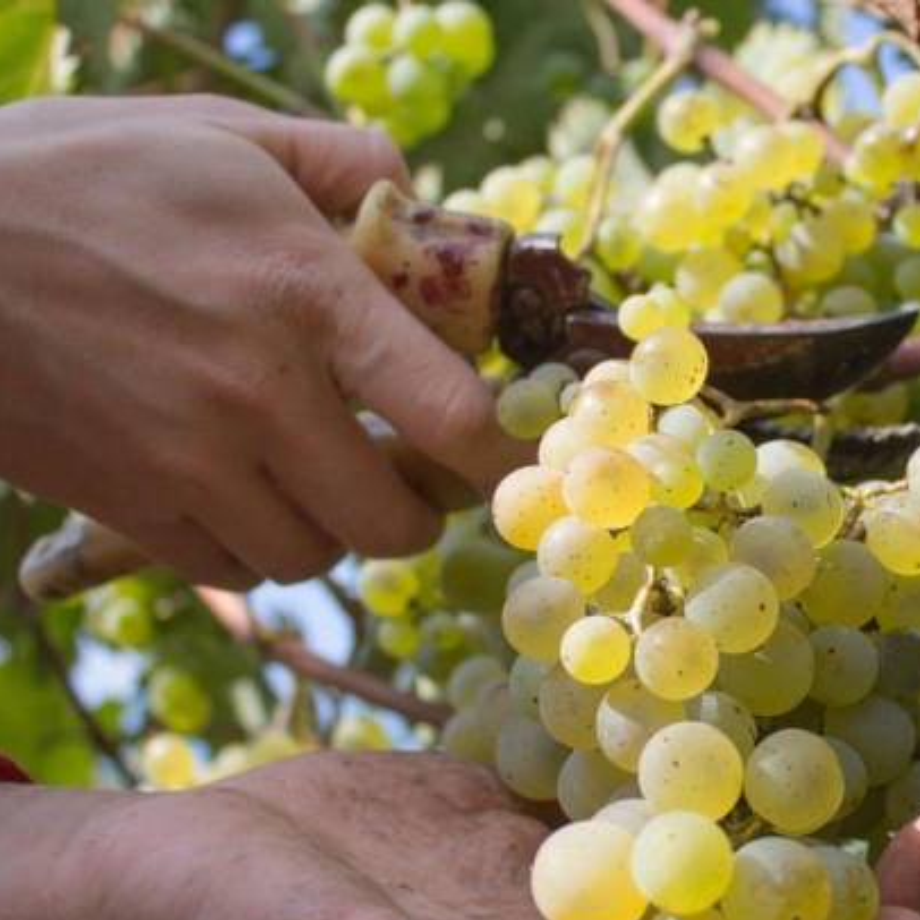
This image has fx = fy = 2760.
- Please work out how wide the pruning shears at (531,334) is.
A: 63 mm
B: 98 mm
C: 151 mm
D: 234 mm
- A
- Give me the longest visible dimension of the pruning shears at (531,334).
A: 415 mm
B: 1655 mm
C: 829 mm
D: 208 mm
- D
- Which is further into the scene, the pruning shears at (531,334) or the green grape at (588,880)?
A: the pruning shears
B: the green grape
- A
